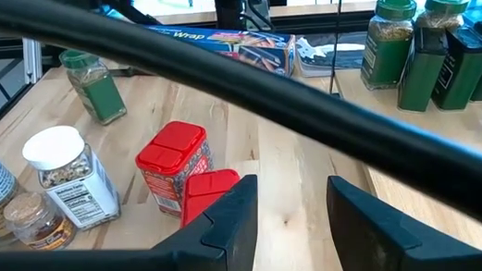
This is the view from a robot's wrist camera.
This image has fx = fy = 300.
If the tan lid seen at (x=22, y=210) were nudged away from the picture's centre line, which way would it travel, left or right?

Left.

Does moving the tan lid to the image centre require decreasing its x-coordinate?

No.

Pushed sideways the long way to the frame's border, which border does the tan-lidded seasoning jar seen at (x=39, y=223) hit, left or right?

Right.

